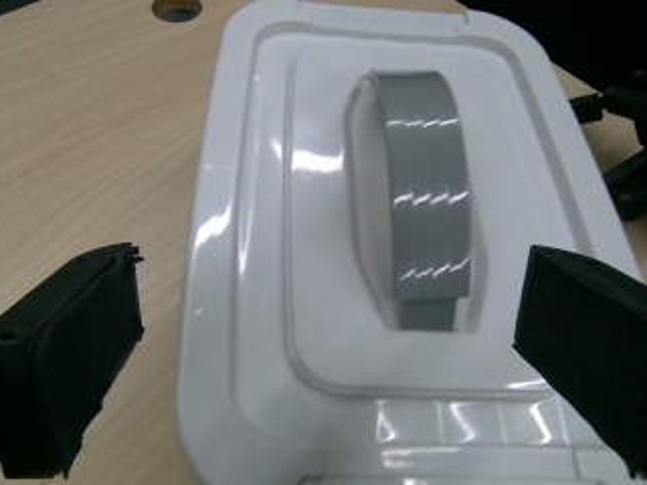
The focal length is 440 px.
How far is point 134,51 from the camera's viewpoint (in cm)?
38.6

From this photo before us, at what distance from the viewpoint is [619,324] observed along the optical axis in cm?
7.5

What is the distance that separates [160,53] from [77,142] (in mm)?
120

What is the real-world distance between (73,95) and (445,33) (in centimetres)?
29.5

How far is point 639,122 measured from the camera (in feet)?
1.13

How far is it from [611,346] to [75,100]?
39.7cm

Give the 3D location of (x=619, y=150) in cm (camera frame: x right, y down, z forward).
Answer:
(25.8, -8.1, 40.3)

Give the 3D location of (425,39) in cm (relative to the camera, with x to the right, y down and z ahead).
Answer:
(5.8, -11.7, 25.7)

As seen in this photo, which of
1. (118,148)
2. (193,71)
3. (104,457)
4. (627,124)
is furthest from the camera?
(627,124)

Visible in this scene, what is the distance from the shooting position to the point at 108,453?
0.23m

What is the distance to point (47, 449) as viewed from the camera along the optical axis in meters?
0.06

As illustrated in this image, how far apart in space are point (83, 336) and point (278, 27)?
0.21m

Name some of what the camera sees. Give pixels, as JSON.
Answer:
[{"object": "handle", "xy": [425, 190]}, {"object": "lid", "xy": [265, 201]}]

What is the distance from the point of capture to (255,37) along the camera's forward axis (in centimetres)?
22.8

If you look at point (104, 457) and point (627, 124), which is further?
point (627, 124)

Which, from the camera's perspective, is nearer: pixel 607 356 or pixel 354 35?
pixel 607 356

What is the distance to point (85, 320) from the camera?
71 millimetres

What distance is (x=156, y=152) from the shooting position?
0.33 meters
